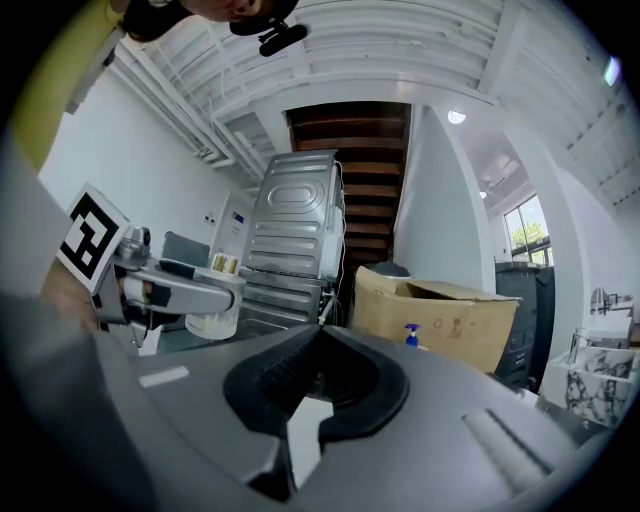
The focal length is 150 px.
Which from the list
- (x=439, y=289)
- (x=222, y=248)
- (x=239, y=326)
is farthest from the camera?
(x=222, y=248)

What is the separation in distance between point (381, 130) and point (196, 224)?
2.547 meters

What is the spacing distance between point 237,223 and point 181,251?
122.4 cm

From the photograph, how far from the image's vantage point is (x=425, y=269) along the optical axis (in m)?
1.135

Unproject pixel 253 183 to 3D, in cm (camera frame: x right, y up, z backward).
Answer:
(-129.6, 131.9, -255.9)

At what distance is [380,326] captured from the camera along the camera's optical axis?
0.382 metres

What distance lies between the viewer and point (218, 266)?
0.165m

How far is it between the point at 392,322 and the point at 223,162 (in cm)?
250.2

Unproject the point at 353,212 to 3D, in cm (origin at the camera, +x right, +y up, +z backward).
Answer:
(40.7, 53.7, -192.1)

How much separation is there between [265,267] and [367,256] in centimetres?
198.7

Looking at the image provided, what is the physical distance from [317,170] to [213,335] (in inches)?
37.29

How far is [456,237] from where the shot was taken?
74.3cm

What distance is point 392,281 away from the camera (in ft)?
2.863

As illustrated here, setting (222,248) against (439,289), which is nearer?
(439,289)

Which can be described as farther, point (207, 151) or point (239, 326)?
point (207, 151)

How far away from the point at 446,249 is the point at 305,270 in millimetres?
926

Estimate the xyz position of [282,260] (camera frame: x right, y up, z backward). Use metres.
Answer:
(-0.207, -0.036, -0.769)

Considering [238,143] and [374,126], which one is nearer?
[374,126]

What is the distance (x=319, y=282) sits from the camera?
715 mm

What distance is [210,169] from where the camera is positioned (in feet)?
5.844

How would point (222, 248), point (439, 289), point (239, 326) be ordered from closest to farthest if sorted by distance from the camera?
1. point (439, 289)
2. point (239, 326)
3. point (222, 248)

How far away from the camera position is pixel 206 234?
190.7cm

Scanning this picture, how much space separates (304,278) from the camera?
730 millimetres
